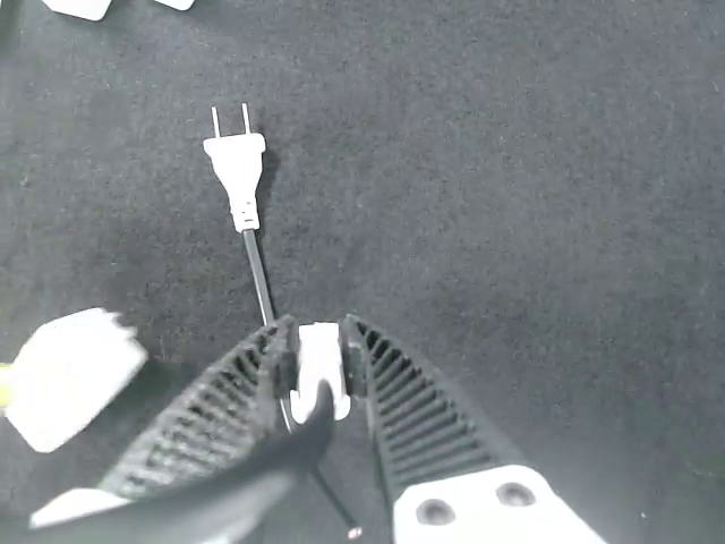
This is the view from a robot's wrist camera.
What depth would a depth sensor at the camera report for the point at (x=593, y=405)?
Around 0.183 metres.
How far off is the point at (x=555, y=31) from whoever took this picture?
Around 0.216 metres.
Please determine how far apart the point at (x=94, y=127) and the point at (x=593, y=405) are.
Around 0.230 metres.
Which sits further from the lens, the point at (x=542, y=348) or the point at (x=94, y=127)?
The point at (x=94, y=127).
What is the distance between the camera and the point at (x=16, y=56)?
Around 0.237 metres.
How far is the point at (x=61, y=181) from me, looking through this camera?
Around 0.221 metres.
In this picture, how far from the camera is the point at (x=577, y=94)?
Around 0.209 metres.
